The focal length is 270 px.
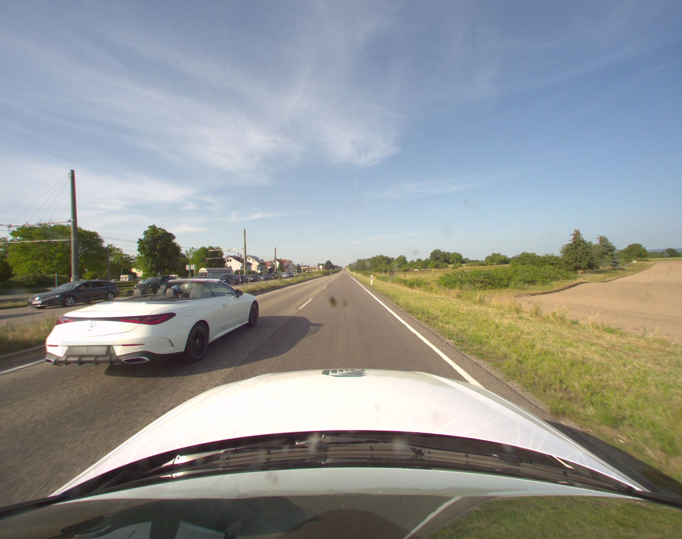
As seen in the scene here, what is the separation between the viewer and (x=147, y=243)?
91.8 ft

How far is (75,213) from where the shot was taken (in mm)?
24707

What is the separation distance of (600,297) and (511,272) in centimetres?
1274

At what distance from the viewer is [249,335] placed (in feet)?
21.9

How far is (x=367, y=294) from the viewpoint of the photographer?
1875cm

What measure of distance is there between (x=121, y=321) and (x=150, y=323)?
351 millimetres

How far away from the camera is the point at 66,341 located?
2796 mm

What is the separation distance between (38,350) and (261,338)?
3.93 meters

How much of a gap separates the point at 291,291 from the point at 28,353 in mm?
19353

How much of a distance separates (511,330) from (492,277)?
19.9 metres

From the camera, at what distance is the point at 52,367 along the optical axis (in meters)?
2.59

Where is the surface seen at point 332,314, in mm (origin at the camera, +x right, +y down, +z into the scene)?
(-291, 1637, 9694)

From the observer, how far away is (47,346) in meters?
2.64

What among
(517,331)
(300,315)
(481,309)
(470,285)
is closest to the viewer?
(517,331)

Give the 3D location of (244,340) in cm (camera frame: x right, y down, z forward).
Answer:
(-223, 162, 619)

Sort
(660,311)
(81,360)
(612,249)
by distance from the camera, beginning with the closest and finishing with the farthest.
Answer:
(81,360) < (660,311) < (612,249)

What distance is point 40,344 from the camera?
2654 millimetres

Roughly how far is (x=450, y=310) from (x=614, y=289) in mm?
25655

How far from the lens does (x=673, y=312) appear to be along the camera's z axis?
40.2 feet

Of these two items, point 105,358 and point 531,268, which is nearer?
point 105,358

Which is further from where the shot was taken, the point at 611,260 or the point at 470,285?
the point at 611,260

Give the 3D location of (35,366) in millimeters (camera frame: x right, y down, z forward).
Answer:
(-2944, 920, 2561)
